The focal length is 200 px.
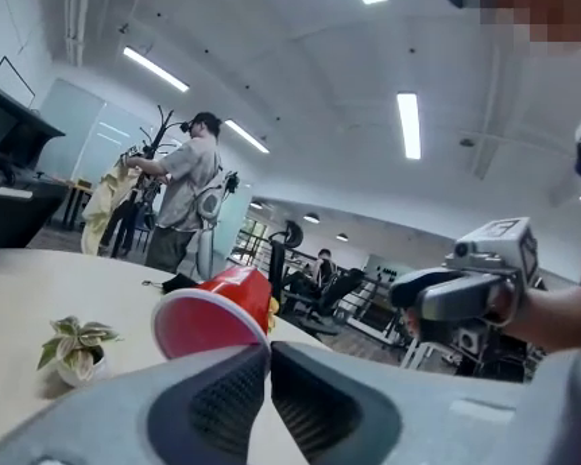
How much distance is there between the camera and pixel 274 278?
4.036ft

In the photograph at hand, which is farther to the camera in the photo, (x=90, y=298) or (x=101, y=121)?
(x=101, y=121)

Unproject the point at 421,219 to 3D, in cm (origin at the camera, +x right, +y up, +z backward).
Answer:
(248.2, 27.1, -358.7)

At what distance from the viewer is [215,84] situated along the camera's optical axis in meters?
3.423

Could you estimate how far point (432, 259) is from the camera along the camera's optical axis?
4.340 meters

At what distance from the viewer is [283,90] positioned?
11.502 ft

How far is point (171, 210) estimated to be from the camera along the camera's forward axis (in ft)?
3.895

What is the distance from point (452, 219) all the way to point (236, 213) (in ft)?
16.100

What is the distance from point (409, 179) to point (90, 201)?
4806 millimetres

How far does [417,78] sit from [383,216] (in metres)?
2.492

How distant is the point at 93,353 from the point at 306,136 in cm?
536.3

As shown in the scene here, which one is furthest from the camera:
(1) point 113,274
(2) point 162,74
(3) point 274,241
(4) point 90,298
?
(2) point 162,74

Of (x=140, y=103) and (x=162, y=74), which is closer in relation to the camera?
(x=162, y=74)

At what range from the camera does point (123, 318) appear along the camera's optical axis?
29.6 centimetres

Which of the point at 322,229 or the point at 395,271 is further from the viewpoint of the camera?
the point at 322,229

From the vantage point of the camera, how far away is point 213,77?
320.2 cm

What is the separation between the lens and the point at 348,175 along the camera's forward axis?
4567mm

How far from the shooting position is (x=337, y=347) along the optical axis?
8.451 ft

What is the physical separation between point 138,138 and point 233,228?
3171 millimetres

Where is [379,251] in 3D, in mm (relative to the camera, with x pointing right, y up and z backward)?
(2231, -456, -4943)

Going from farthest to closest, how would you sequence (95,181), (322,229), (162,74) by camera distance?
(322,229) → (95,181) → (162,74)

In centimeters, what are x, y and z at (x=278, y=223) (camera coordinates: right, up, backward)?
(-34.7, 27.6, -584.6)

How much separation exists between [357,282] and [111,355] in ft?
8.918
